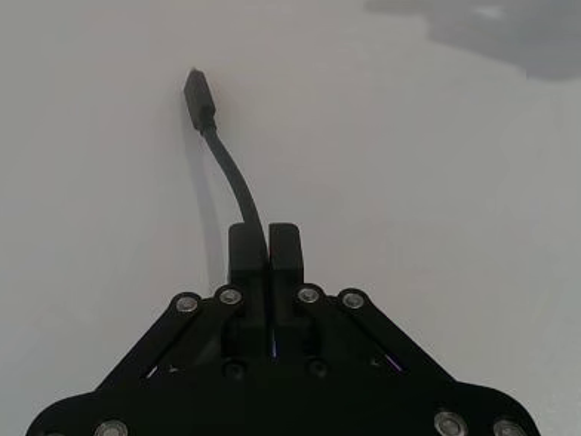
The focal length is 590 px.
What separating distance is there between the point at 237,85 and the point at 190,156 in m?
0.046

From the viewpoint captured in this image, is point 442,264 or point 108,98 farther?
point 108,98

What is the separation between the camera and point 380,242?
225mm

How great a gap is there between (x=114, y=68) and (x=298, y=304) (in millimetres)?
193

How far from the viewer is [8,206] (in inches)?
9.45

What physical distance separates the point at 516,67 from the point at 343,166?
9.5 cm

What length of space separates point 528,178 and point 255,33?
15.0 cm

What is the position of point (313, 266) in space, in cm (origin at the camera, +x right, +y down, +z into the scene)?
(0.8, 1.8, 22.0)

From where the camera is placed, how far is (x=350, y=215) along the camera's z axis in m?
0.232

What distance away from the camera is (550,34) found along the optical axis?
0.904ft

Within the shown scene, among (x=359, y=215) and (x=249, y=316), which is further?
(x=359, y=215)

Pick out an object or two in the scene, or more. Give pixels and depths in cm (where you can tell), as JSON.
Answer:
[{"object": "cable", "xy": [236, 175]}, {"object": "plug", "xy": [199, 98], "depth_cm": 25.0}]

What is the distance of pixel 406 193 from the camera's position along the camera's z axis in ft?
0.775

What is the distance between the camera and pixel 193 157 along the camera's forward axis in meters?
0.256

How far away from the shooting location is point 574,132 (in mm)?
244

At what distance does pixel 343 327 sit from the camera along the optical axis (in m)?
0.143

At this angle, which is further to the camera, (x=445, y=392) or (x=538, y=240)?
(x=538, y=240)

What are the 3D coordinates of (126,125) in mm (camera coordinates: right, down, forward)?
(-77, -43, 267)
